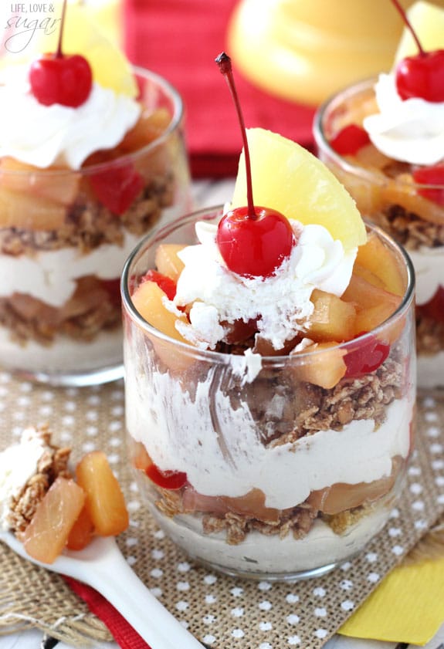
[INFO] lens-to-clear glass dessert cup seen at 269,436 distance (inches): 15
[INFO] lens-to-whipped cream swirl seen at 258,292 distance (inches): 16
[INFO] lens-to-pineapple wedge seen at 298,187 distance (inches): 16
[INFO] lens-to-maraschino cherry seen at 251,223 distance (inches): 16
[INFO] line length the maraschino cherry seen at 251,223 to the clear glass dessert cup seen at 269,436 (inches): 2
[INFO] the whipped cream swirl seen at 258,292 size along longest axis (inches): 2
